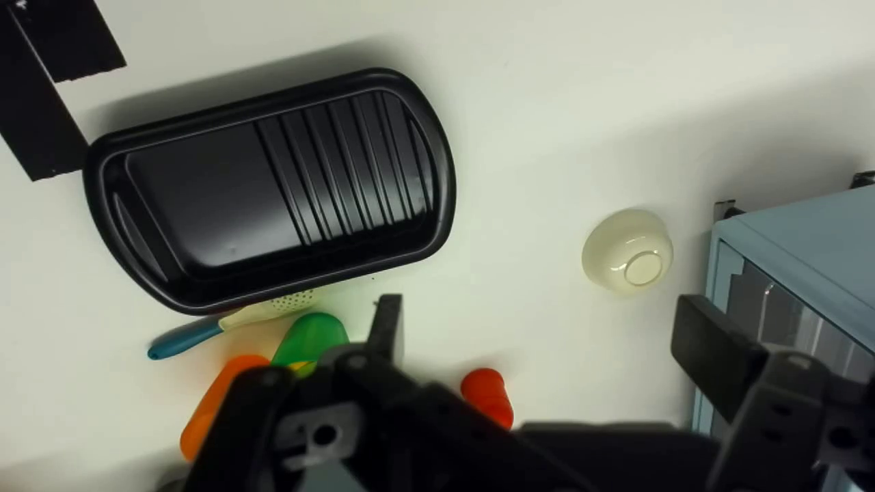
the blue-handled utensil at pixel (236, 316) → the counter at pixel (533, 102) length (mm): 304
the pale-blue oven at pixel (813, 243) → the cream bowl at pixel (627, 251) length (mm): 130
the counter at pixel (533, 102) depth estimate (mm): 389
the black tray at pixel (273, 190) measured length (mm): 258
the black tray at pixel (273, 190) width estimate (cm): 15.2
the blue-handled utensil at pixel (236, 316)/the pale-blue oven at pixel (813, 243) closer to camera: pale-blue oven
